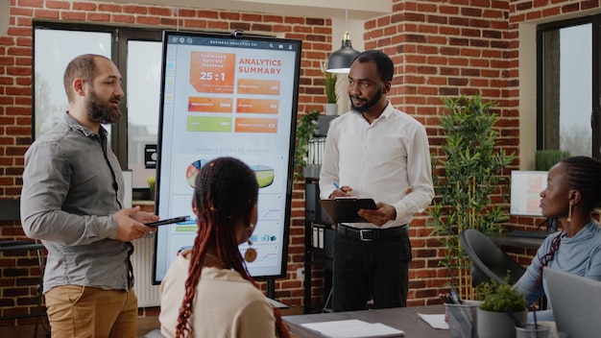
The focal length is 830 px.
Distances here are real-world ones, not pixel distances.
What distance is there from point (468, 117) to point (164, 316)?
464cm

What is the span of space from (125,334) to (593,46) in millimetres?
4595

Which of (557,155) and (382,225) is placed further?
(557,155)

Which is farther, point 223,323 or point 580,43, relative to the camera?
point 580,43

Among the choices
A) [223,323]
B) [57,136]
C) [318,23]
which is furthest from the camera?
[318,23]

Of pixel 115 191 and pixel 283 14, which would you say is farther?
pixel 283 14

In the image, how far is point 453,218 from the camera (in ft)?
20.5

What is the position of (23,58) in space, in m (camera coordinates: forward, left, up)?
(6.70, 2.24, 0.90)

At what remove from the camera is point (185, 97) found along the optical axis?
3.53 metres

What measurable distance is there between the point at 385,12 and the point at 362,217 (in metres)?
3.01

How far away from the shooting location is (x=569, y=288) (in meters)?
2.20

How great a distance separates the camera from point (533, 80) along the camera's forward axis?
6.78 meters

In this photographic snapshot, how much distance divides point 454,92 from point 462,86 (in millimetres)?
93

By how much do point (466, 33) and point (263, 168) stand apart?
11.3 feet

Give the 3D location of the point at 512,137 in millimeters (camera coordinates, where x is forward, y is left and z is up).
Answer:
(6758, -1730, 255)

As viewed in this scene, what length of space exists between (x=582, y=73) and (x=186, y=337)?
5352mm

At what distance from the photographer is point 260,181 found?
145 inches

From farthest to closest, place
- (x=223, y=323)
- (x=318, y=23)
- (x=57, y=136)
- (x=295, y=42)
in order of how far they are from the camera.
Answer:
(x=318, y=23), (x=295, y=42), (x=57, y=136), (x=223, y=323)

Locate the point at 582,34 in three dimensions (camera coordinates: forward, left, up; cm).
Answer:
(646, -220, 105)

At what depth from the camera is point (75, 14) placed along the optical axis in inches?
269

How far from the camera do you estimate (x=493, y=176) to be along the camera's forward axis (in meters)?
6.36

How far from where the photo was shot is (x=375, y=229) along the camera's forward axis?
152 inches

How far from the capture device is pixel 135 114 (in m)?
7.27
